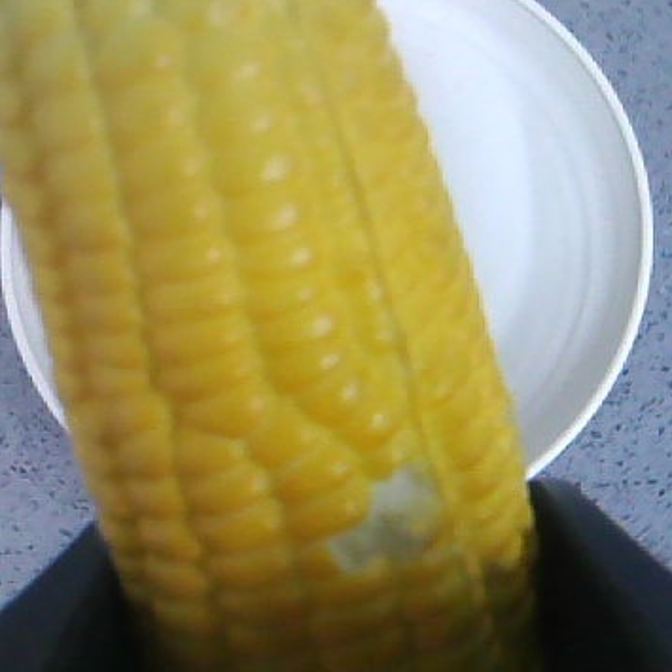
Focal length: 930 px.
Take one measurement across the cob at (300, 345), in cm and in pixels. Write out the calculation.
Actual span ~ 4.3 cm
Endpoints: (67, 410), (478, 297)
Apparent span = sqrt((478 - 67)**2 + (410 - 297)**2) = 426 px
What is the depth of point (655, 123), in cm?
31.3
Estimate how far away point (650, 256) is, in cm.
27.2
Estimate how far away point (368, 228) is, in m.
0.087
